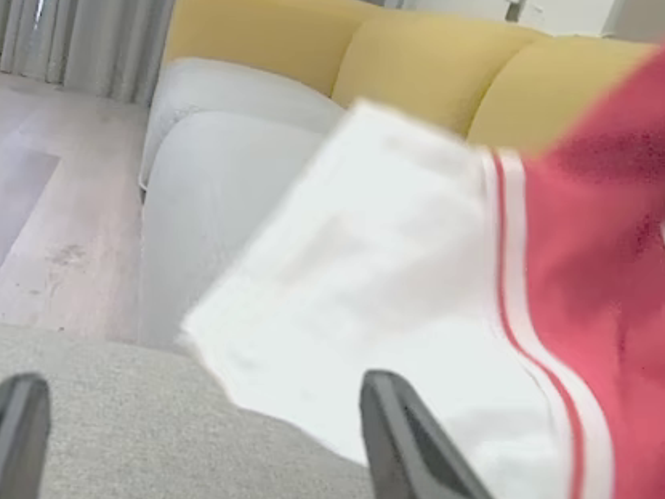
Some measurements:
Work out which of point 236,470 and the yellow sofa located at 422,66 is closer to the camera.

point 236,470

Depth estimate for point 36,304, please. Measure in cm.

approx. 129 centimeters

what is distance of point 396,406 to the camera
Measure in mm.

approx. 99 millimeters

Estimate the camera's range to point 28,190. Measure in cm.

approx. 188 centimeters

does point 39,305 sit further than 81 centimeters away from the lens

yes

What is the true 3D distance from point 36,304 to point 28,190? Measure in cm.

approx. 69 centimeters

